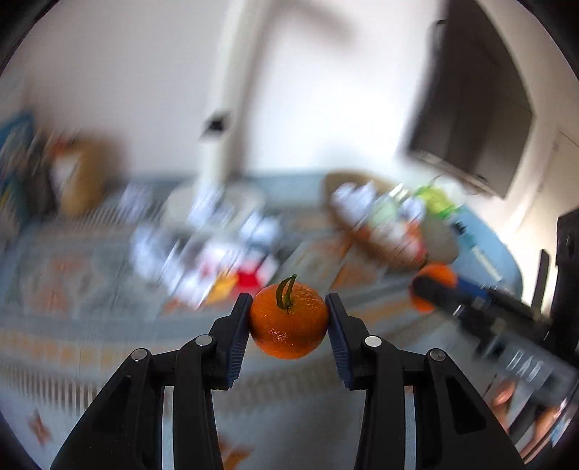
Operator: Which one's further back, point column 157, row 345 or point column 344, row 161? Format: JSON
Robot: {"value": "point column 344, row 161"}
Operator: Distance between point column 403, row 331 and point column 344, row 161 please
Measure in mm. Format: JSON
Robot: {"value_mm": 379}
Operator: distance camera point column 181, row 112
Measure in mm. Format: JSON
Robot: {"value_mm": 298}
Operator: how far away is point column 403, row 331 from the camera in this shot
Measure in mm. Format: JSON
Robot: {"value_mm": 237}
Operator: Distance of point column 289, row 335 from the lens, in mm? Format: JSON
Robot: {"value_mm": 91}
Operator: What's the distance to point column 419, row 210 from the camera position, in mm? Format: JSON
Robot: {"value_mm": 385}
